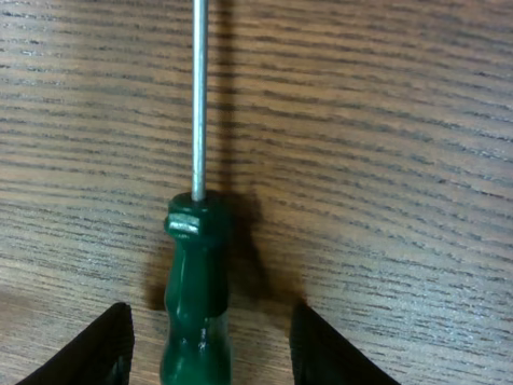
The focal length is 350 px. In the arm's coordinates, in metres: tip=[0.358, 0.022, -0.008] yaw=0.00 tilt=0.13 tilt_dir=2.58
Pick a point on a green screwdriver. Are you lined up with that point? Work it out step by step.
Green screwdriver: at (197, 356)
Spot straight below the gripper: (211, 321)
Error right in the image: about -0.003 m
Error up in the image: about -0.003 m
Image right, in the arm's axes = (cos(yaw), sin(yaw)) = (cos(0.00), sin(0.00)) = (1.000, 0.000)
Image up, in the arm's axes = (-sin(yaw), cos(yaw)) = (0.000, 1.000)
Move = error right * image right + error up * image up = -0.003 * (1.000, 0.000) + (-0.003) * (0.000, 1.000) = (-0.003, -0.003) m
Goal = tip + move = (0.358, 0.022) + (-0.003, -0.003) = (0.355, 0.019) m
Distance to move = sqrt((-0.003)^2 + (-0.003)^2) = 0.004 m
Lined up (within 0.02 m)? 0.004 < 0.02, so yes
